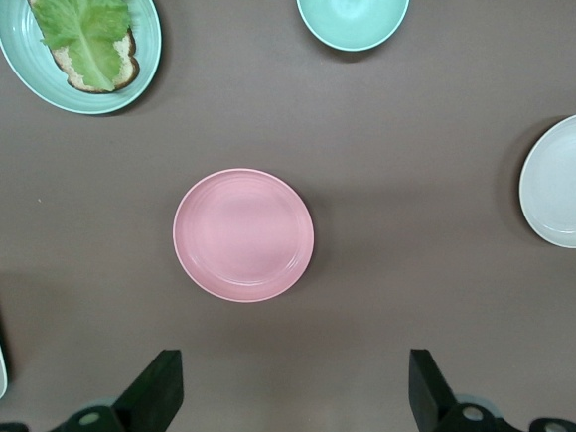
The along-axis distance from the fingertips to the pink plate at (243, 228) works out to 15.7 inches.
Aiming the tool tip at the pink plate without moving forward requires 4.0 inches to the left and 0.2 inches up.
